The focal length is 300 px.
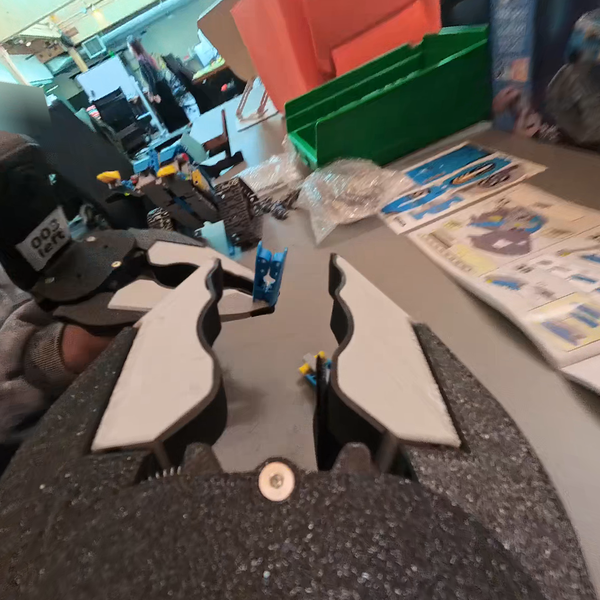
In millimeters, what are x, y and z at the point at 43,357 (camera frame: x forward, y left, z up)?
(230, 208, -46)

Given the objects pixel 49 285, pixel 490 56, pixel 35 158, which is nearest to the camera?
pixel 35 158

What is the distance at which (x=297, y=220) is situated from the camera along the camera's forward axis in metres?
0.440

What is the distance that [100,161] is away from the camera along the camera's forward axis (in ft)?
3.762

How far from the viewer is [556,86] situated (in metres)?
0.323

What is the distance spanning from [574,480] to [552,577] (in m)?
0.164

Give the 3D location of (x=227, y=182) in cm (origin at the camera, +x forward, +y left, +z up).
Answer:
(40.9, 10.3, 16.6)

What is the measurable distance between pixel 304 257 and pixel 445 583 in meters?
0.341

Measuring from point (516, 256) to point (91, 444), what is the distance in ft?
1.012

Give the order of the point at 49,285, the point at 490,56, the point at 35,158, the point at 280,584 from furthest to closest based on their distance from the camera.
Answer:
the point at 490,56
the point at 49,285
the point at 35,158
the point at 280,584

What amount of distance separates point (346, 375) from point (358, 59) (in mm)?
664

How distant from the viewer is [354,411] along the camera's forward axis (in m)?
0.069

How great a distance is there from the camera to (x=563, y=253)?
0.247 meters

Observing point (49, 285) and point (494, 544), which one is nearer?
point (494, 544)

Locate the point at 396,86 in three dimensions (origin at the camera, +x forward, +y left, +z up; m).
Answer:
(0.389, -0.124, 0.278)

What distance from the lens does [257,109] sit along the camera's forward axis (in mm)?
958

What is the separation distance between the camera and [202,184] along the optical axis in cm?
38.6

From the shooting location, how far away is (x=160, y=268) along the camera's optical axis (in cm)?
20.2

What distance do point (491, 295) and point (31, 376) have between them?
36.7 centimetres

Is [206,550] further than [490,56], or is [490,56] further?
[490,56]

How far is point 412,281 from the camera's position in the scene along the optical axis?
11.48 inches

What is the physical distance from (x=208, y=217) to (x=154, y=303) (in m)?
0.282
